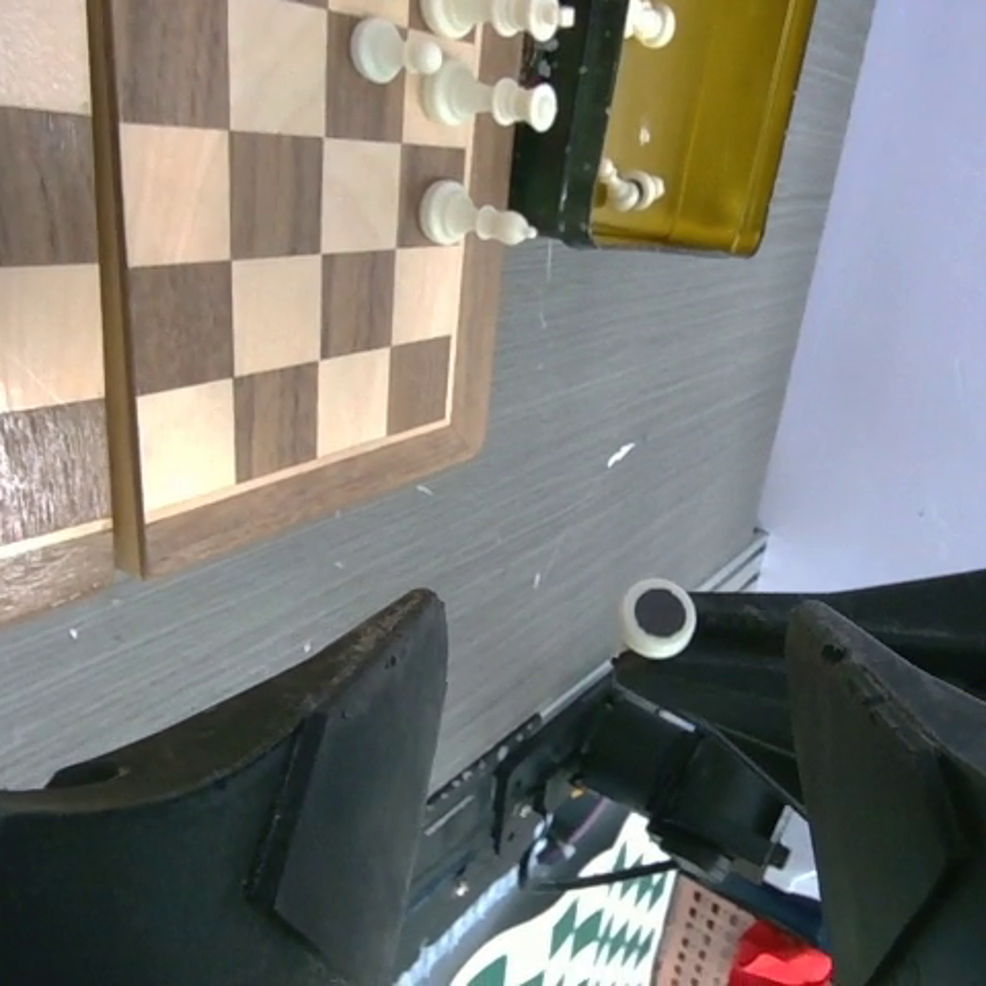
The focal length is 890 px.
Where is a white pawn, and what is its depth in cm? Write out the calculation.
Location: (454, 216)
Edge pixels: (420, 213), (520, 213)
Span in the image = 520 - 420 = 100 px
True span ≈ 3.2 cm
Distance = focal length * true span / span in the image = 890 * 3.2 / 100 = 28.5 cm
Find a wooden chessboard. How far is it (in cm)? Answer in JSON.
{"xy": [128, 333], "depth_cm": 20.5}
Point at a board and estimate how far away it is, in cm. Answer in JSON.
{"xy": [302, 319], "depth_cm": 24.7}
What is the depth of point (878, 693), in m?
0.093
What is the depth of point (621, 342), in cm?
47.2
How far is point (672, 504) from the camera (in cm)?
60.9
